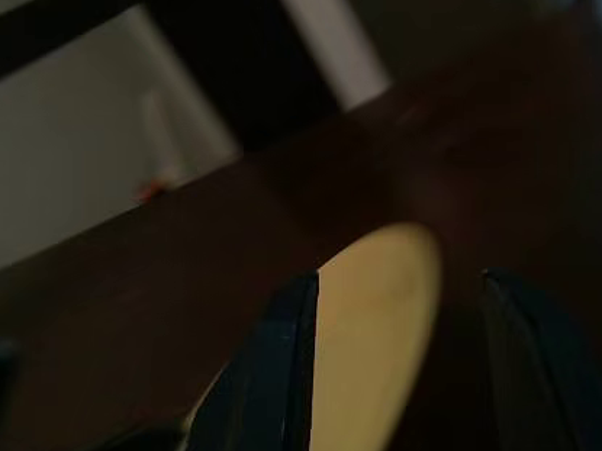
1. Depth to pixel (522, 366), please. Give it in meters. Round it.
0.08m.
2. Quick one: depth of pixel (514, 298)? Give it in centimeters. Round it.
9cm.
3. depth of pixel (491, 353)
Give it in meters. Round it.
0.10m.
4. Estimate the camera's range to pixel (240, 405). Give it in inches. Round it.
3in.
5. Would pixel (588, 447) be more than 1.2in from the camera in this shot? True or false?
True.
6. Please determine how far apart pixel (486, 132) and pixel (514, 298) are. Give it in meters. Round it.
0.32m.
